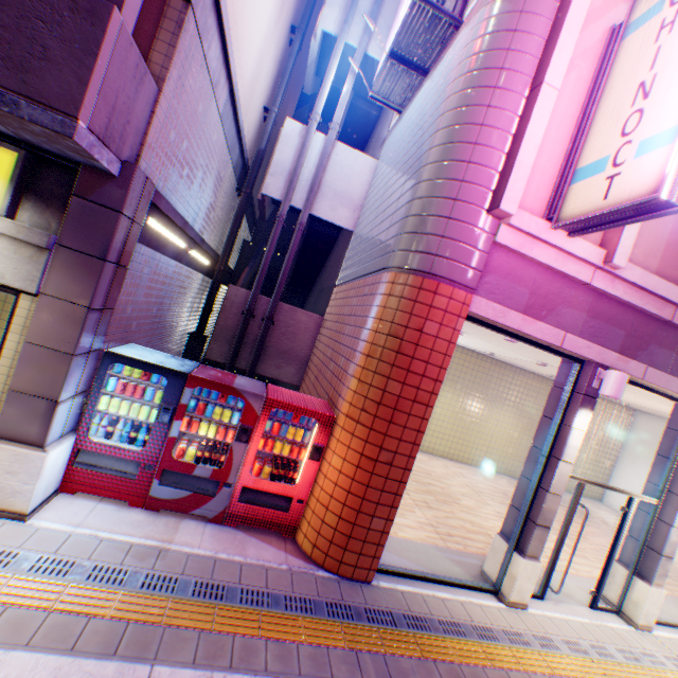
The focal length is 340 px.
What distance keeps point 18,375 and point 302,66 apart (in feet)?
55.8

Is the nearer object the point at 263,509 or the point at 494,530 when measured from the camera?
the point at 263,509

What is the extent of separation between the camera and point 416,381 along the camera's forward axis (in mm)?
4844

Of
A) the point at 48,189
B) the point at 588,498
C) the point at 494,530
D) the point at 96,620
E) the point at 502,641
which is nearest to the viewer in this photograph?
the point at 96,620

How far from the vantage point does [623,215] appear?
3.90m

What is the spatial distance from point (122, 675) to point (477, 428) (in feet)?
43.2

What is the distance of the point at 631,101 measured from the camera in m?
4.07

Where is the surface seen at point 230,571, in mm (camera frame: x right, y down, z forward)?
(-1383, 2961, 4316)

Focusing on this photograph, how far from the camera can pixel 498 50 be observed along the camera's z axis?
15.8 feet

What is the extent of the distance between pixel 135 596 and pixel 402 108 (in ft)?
34.0

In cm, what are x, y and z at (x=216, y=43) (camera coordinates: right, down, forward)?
(-188, -454, 521)

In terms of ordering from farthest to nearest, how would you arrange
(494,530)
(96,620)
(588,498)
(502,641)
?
(588,498) → (494,530) → (502,641) → (96,620)

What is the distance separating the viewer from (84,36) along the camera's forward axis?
298cm

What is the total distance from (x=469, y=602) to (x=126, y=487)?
18.0 ft

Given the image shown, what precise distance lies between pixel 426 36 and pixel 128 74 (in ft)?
18.2

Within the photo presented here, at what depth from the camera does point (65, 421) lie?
4.29 m

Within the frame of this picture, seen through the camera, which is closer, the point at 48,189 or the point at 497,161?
the point at 48,189

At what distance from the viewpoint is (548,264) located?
502cm

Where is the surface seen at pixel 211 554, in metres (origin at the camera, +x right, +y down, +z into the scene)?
(-1.69, 2.85, 4.48)

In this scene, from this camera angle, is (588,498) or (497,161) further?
(588,498)

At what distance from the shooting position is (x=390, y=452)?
15.9 ft

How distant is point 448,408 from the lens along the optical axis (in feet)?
43.9

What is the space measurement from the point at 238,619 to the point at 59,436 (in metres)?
3.10
